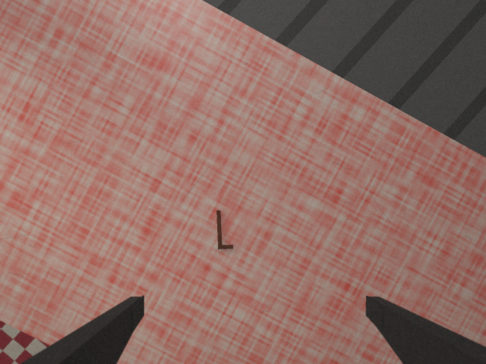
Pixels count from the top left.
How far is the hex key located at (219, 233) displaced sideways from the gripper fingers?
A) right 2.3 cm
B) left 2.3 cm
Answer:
B
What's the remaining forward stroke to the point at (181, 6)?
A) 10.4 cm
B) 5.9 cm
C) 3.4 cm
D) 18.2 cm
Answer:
A
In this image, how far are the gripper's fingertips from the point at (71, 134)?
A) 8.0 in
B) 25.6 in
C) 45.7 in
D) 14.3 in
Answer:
A
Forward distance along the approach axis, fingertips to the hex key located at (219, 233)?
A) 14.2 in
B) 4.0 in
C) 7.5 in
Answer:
B
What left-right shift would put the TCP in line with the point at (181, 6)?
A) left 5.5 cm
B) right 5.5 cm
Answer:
A
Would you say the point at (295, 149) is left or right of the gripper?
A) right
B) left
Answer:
A
